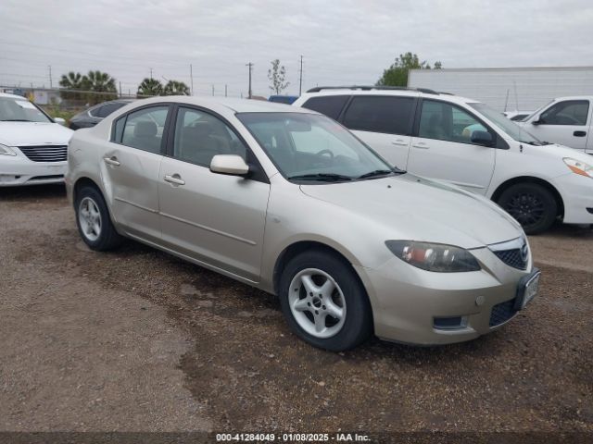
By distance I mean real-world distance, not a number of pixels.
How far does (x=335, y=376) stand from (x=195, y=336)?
3.36ft

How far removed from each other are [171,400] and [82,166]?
3.08 m

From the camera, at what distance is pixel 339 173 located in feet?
12.2

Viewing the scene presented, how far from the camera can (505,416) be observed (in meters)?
2.66

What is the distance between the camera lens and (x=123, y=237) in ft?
16.3

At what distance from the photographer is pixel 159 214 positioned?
4.18m

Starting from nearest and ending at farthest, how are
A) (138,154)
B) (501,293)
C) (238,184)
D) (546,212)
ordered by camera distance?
(501,293)
(238,184)
(138,154)
(546,212)

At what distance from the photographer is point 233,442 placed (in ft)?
7.89

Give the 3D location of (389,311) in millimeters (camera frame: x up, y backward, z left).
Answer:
(-515, -2885, -536)

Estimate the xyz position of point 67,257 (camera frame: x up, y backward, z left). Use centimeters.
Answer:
(-35, -490, 225)

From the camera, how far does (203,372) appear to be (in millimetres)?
2965

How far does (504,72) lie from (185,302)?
19.7m

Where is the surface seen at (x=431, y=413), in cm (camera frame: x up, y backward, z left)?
(-103, -267, -72)

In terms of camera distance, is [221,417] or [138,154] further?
[138,154]

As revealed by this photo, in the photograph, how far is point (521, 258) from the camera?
321 cm

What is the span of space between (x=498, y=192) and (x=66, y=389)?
5.49 metres

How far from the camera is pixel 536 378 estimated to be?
3.04 metres

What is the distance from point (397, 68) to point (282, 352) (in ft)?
176

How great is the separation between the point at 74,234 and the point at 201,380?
3570 mm

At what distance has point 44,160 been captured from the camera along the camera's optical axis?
7449 millimetres

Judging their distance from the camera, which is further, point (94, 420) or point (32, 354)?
point (32, 354)

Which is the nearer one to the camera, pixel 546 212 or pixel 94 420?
pixel 94 420

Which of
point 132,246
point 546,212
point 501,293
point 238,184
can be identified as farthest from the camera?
point 546,212
